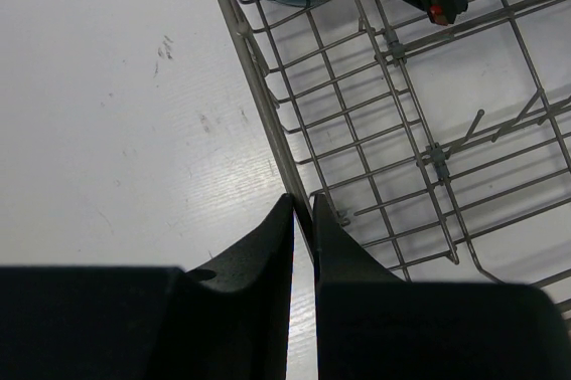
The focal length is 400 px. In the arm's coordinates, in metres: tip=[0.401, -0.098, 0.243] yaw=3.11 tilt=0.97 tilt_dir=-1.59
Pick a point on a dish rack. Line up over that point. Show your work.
Dish rack: at (475, 143)
Going straight down, the gripper lands at: (321, 194)
Offset right in the picture: about 0.149 m
Offset up in the picture: about 0.051 m
Picture right, in the arm's axes = (cos(yaw), sin(yaw)) = (cos(3.11), sin(3.11)) = (-1.000, 0.032)
Picture up, in the arm's axes = (-sin(yaw), cos(yaw)) = (-0.032, -1.000)
Move = offset right * picture right + offset up * picture up = 0.149 * (-1.000, 0.032) + 0.051 * (-0.032, -1.000) = (-0.151, -0.046) m
Goal = tip + move = (0.401, -0.098) + (-0.151, -0.046) = (0.250, -0.144) m
Distance to move = sqrt((-0.151)^2 + (-0.046)^2) = 0.158 m
Already lined up (within 0.02 m)? 0.158 >= 0.02, so no
